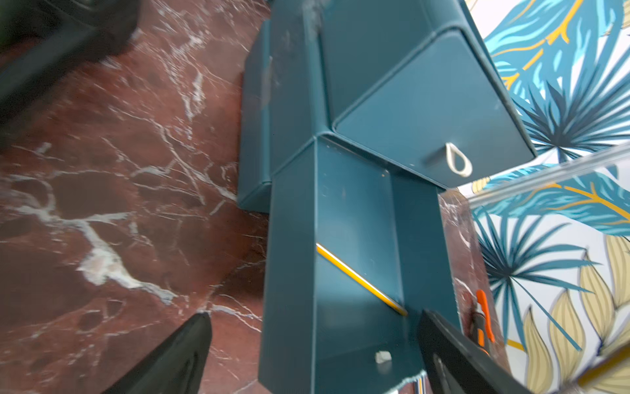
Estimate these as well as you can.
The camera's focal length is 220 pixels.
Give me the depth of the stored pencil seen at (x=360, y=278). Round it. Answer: roughly 0.22 meters
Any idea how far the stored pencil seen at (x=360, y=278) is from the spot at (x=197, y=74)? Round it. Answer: roughly 0.29 meters
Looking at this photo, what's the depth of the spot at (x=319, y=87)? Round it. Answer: roughly 0.15 meters
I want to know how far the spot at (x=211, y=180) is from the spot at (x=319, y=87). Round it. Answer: roughly 0.15 meters
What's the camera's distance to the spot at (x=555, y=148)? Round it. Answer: roughly 0.64 meters
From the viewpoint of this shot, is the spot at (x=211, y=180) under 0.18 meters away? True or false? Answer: false
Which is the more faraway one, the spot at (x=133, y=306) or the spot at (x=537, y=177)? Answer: the spot at (x=537, y=177)
